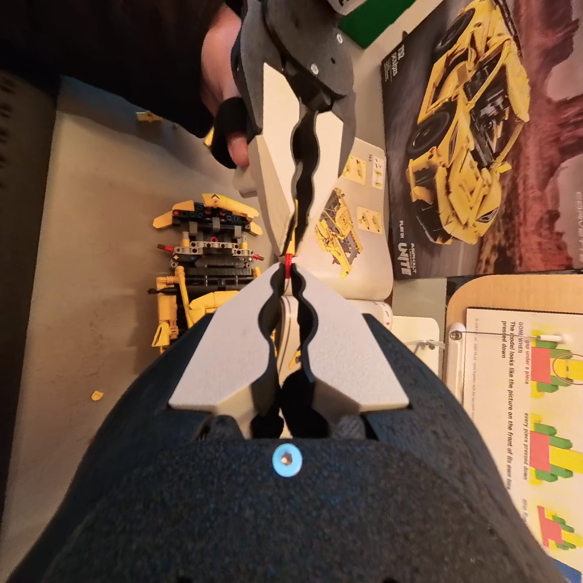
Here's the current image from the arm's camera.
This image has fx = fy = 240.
[request] distance between the open instruction booklet @ (350, 227) and the spot at (359, 182)? Answer in a sentence.
[reply] The real-world distance between the open instruction booklet @ (350, 227) and the spot at (359, 182) is approximately 8.2 cm.
[request] I'm checking: the open instruction booklet @ (350, 227) further than 23 cm from the camera?
[reply] yes
[request] What distance is the spot at (359, 182) from the camera at? Answer in a sentence.
[reply] The spot at (359, 182) appears at a camera distance of 40.1 cm.
[request] Compute the depth of the spot at (345, 311) in camera coordinates. Tell me briefly.
[reply] The spot at (345, 311) is at a depth of 9.6 cm.
[request] camera to the spot at (159, 27) longer than camera to the spot at (447, 298)?
[reply] no
